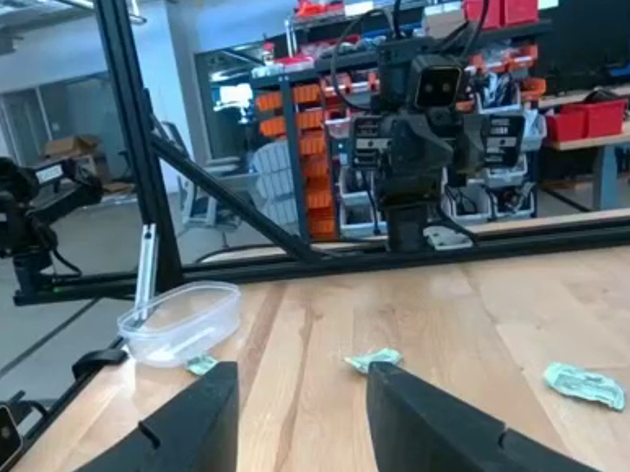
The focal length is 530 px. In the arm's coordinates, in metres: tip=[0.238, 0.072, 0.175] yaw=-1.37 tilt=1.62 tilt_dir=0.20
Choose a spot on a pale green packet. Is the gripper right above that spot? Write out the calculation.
Pale green packet: at (575, 381)
Spot straight below the gripper: below the picture
Gap right in the picture ≈ 0.211 m
Gap up in the picture ≈ 0.268 m
Picture right, in the arm's axes = (cos(yaw), sin(yaw)) = (cos(-1.37), sin(-1.37)) = (0.199, -0.980)
Picture up, in the arm's axes = (-sin(yaw), cos(yaw)) = (0.980, 0.199)
Move = gap right × picture right + gap up × picture up = 0.211 × (0.199, -0.980) + 0.268 × (0.980, 0.199) = (0.305, -0.153) m
New position = tip + move = (0.238, 0.072) + (0.305, -0.153) = (0.543, -0.081) m
Distance to move = √(0.305² + (-0.153)²) = 0.341 m
Lined up (within 0.02 m)? 0.341 ≥ 0.02, so no
